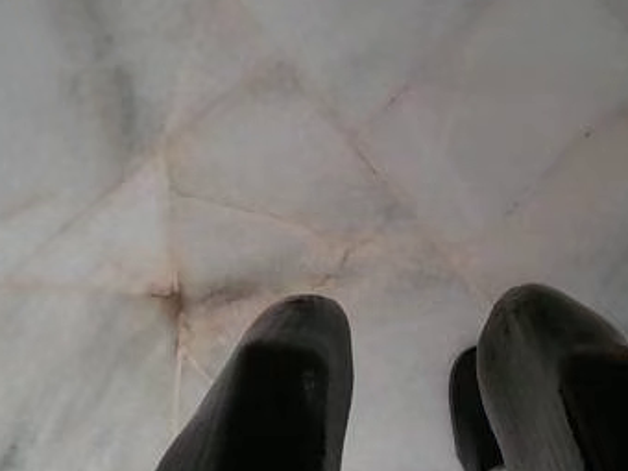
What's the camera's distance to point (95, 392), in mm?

It's about 707 mm away.

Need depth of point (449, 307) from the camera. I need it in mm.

It's 663 mm away.

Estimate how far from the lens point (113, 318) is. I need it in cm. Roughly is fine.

Around 71 cm.

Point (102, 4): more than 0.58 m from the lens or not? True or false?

True.

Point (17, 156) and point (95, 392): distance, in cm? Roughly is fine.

~24 cm

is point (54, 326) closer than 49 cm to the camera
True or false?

False.

